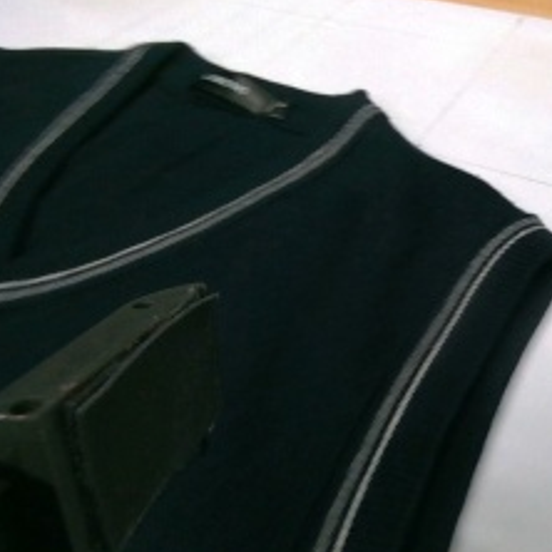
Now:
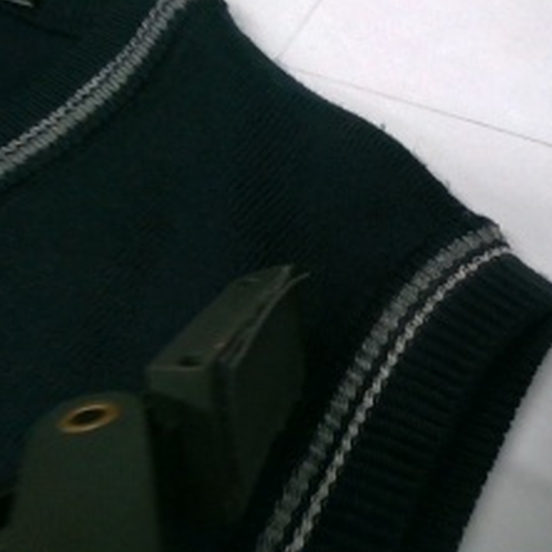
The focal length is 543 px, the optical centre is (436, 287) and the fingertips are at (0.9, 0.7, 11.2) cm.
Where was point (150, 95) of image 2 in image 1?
[349, 159]
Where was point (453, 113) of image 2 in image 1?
[517, 173]
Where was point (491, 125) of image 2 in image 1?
[536, 180]
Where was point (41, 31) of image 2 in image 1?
[288, 132]
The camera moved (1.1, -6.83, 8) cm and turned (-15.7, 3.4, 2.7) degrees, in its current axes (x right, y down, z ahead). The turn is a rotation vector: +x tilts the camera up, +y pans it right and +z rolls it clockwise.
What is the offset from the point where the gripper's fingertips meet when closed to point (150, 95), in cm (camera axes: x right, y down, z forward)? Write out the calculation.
In image 1: (349, 159)
Lens distortion: small
Corrected for the turn = (349, 159) rotated by (15.7, -3.4, -2.7) degrees = (293, -11)
Disparity in x = 293 - 150 = 143 px
Pixels from centre = 293 - 436 = -143 px
Depth = (focal length * move right - pixels from centre * move ahead) / disparity = (543 * 1.1 - (-143) * 8) / 143 = (597.3 - (-1144)) / 143 = 1741.3 / 143 = 12.2 cm
Right of the camera = (x - centre x) * depth / focal length = (150 - 436) * 12.2 / 543 = -6.4 cm
Down from the camera = (y - centre y) * depth / focal length = (95 - 287) * 12.2 / 543 = -4.3 cm
Offset = (right, down, depth) - fingertips = (-6.4, -4.3, 12.2) - (0.9, 0.7, 11.2) = (-7.3, -5.0, 1.0) cm
Between the fingers? no
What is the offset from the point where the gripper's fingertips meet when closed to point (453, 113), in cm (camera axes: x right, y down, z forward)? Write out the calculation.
In image 1: (517, 173)
Lens distortion: small
Corrected for the turn = (517, 173) rotated by (15.7, -3.4, -2.7) degrees = (481, 2)
Disparity in y = 2 - 113 = -111 px
Pixels from centre = 2 - 287 = -285 px
Depth = (focal length * move down - pixels from centre * move ahead) / disparity = (543 * (-6.83) - (-285) * 8) / (-111) = (-3708.69 - (-2280)) / (-111) = -1428.69 / (-111) = 12.9 cm
Right of the camera = (x - centre x) * depth / focal length = (453 - 436) * 12.9 / 543 = 0.4 cm
Down from the camera = (y - centre y) * depth / focal length = (113 - 287) * 12.9 / 543 = -4.1 cm
Offset = (right, down, depth) - fingertips = (0.4, -4.1, 12.9) - (0.9, 0.7, 11.2) = (-0.5, -4.8, 1.7) cm
Between the fingers? no
